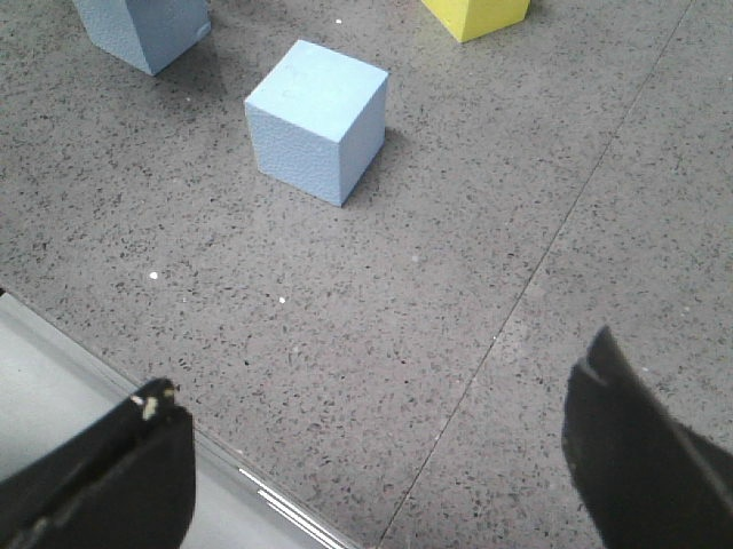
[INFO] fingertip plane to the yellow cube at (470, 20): 35 cm
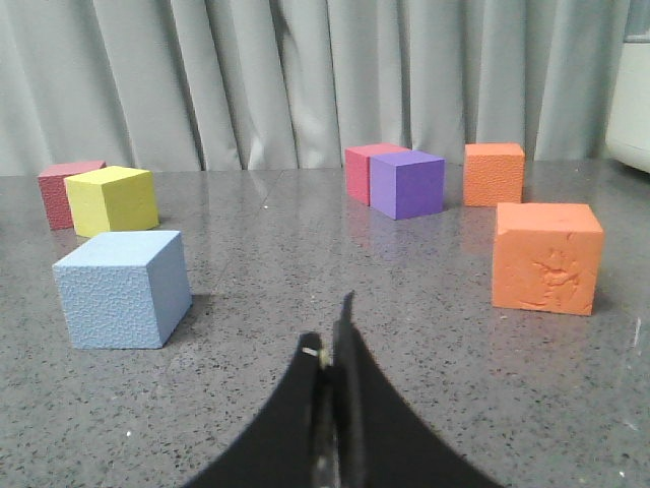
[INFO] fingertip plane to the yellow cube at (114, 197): 38 cm
